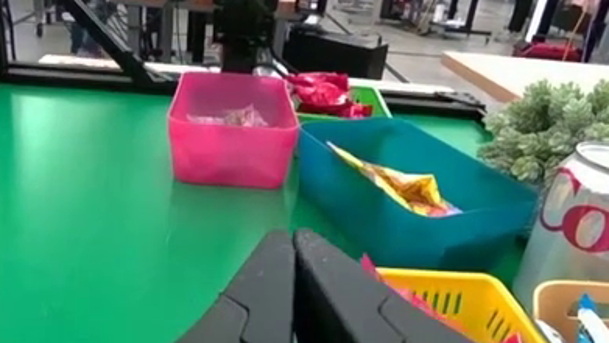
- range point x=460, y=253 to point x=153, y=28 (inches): 86.6
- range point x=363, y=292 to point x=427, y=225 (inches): 11.9
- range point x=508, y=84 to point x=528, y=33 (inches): 149.7
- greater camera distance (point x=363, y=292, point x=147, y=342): point x=147, y=342
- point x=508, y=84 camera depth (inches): 37.8
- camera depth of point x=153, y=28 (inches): 90.7
